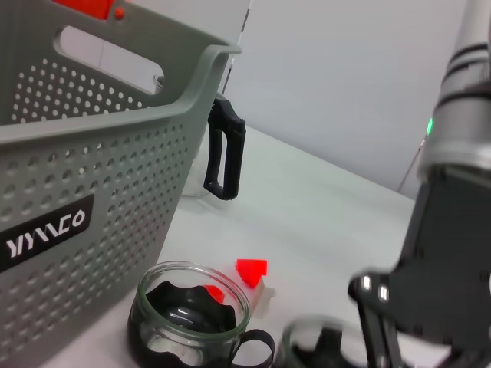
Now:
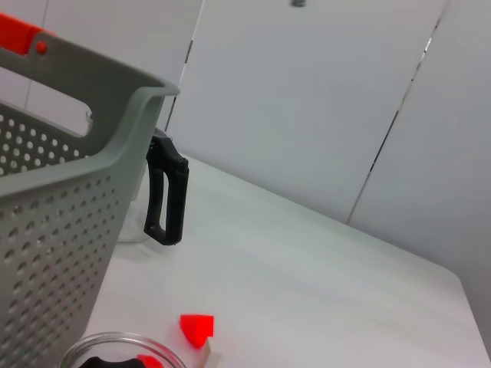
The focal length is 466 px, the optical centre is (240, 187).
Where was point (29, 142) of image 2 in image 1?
[108, 100]
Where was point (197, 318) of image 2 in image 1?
[252, 262]
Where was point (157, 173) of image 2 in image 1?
[217, 133]
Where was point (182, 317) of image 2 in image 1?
[238, 261]
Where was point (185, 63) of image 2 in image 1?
[241, 32]
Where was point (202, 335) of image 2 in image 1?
[256, 275]
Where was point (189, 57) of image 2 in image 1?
[245, 26]
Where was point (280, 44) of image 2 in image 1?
[336, 11]
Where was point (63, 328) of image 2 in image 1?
[140, 255]
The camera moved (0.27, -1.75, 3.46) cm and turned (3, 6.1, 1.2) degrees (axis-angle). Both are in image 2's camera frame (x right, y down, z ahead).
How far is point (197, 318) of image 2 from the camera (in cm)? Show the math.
Match in image 1: (252, 262)
Lens distortion: small
With the camera's turn undone = (252, 262) rotated by (-3, -6.1, -1.2) degrees = (204, 288)
Disparity in y = 288 - 318 = -30 px
Pixels from centre = 288 - 187 = 101 px
Depth = (focal length × move down - pixels from centre × move ahead) / disparity = (466 × (-1.75) - 101 × 3.46) / (-30) = (-815.5 - 349.46) / (-30) = -1164.96 / (-30) = 38.8 cm
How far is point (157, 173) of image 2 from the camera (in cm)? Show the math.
Match in image 1: (217, 133)
Lens distortion: small
With the camera's turn undone = (217, 133) rotated by (-3, -6.1, -1.2) degrees = (166, 158)
Disparity in y = 158 - 173 = -15 px
Pixels from centre = 158 - 187 = -29 px
Depth = (focal length × move down - pixels from centre × move ahead) / disparity = (466 × (-1.75) - (-29) × 3.46) / (-15) = (-815.5 - (-100.34)) / (-15) = -715.16 / (-15) = 47.7 cm
